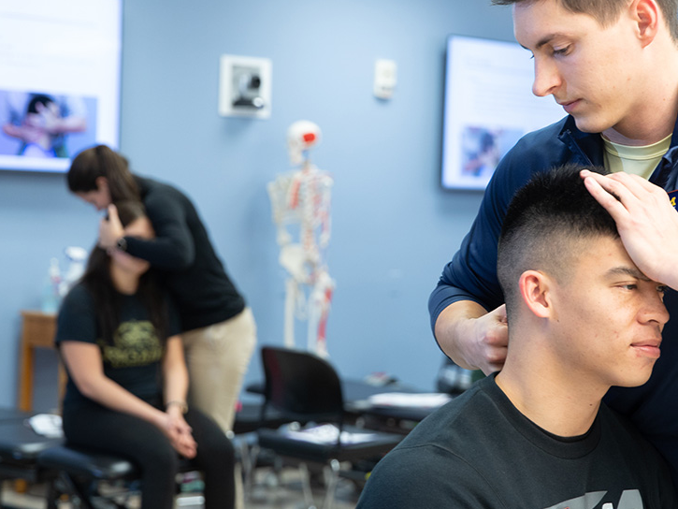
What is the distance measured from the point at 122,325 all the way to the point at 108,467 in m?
0.49

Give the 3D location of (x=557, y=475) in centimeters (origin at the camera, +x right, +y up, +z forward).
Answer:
(27, -27, 152)

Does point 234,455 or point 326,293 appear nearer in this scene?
point 234,455

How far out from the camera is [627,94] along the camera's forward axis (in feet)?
4.66

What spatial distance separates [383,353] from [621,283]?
222 inches

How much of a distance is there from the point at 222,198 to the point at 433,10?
5.97ft

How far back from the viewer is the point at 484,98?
7360mm

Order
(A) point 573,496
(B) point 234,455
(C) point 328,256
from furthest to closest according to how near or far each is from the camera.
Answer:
1. (C) point 328,256
2. (B) point 234,455
3. (A) point 573,496

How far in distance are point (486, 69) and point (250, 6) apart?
1676 mm

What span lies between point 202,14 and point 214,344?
241 centimetres

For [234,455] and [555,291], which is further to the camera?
[234,455]

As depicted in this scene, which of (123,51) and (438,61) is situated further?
(438,61)

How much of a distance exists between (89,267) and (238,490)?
3.20 feet

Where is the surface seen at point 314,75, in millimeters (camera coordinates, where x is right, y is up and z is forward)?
(-132, 973, 6655)

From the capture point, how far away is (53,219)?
579 centimetres

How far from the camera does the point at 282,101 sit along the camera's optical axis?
6.53 metres

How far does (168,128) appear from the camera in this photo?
6131 millimetres

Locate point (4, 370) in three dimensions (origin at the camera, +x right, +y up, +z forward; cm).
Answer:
(-153, -53, 571)

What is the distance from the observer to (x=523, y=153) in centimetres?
168

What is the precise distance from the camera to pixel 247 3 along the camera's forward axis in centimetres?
638

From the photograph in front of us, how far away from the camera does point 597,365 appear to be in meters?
1.51

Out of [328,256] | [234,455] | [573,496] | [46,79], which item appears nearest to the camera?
[573,496]

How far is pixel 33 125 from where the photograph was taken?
566 cm
